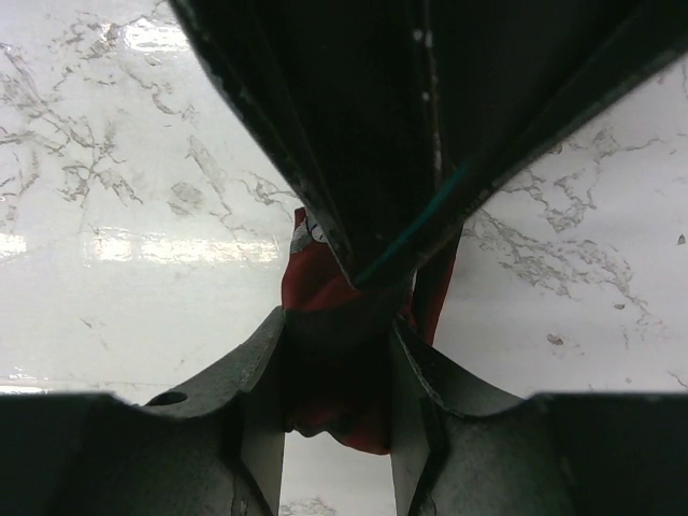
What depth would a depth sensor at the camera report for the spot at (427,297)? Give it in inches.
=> Approx. 6 inches
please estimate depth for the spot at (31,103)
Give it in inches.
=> Approx. 6 inches
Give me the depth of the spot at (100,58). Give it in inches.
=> Approx. 6 inches
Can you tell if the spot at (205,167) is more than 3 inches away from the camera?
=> Yes
